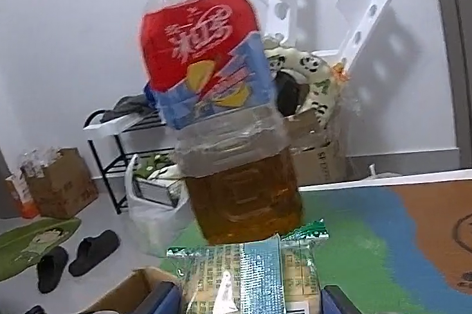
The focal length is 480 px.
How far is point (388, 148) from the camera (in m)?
1.952
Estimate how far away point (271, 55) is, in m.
1.537
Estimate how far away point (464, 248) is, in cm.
37.8
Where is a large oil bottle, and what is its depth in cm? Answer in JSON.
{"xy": [206, 64], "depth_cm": 39.4}
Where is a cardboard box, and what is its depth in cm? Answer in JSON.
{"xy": [63, 189], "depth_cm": 242.3}
